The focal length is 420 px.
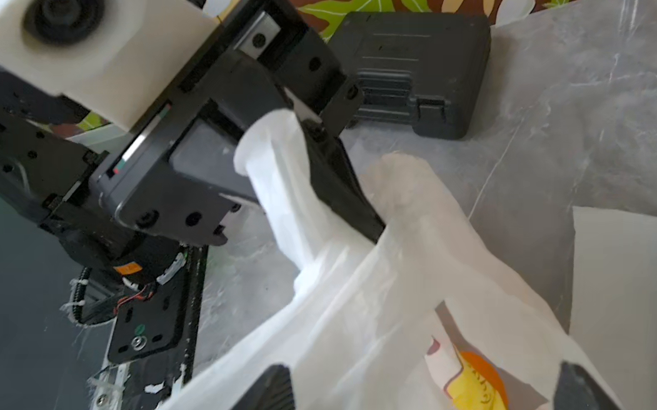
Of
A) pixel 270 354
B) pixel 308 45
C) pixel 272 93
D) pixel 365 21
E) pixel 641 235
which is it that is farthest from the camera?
pixel 365 21

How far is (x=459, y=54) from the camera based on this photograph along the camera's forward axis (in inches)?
19.90

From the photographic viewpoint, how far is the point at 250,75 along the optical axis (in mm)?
159

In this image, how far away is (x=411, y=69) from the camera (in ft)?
1.71

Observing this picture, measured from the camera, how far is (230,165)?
156 millimetres

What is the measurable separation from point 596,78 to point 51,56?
0.57m

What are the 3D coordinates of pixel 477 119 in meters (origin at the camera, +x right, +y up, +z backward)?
(0.198, 0.104, -0.520)

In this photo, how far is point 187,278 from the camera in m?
0.53

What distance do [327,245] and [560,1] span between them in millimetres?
743

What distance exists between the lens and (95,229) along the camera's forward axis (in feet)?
1.43

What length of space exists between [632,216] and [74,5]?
445 mm

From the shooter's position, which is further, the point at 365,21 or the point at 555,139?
the point at 365,21

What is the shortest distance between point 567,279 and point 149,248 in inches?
17.01

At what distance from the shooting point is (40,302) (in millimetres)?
589

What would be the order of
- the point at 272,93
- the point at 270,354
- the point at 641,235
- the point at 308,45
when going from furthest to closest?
the point at 641,235 → the point at 308,45 → the point at 272,93 → the point at 270,354

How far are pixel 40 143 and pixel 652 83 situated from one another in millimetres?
659

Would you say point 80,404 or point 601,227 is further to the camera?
point 80,404

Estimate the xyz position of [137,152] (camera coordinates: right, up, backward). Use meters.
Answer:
(-0.066, 0.019, -0.169)

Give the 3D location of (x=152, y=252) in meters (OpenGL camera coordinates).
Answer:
(-0.179, -0.043, -0.513)

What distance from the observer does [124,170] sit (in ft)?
0.56

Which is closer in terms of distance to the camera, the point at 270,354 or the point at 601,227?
the point at 270,354

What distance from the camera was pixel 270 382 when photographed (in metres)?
0.09

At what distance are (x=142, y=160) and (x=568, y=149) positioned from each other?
0.45 m
